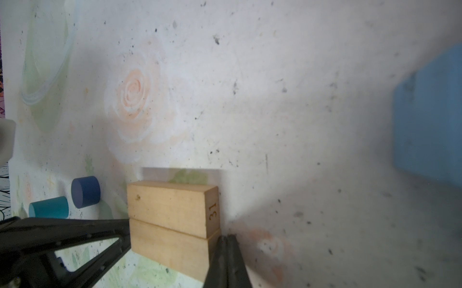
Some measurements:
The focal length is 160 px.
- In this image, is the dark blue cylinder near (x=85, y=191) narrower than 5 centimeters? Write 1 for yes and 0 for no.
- 1
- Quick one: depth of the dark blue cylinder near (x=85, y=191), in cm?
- 16.5 centimeters
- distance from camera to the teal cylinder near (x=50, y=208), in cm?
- 20.8 centimeters
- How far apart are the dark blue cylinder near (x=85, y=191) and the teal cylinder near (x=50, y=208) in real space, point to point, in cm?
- 9.9 centimeters
